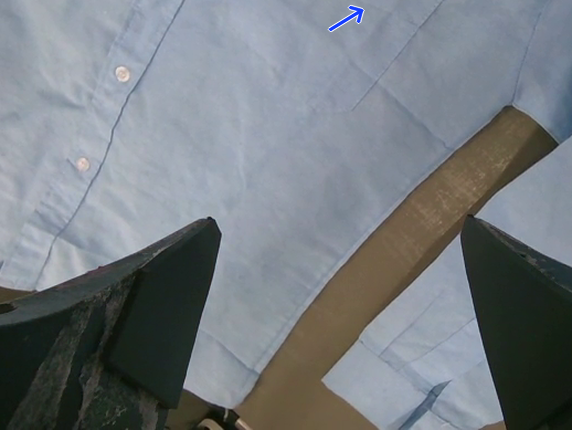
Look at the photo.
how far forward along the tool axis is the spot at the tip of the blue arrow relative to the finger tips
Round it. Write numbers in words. Seventeen centimetres.
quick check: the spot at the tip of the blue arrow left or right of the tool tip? Right.
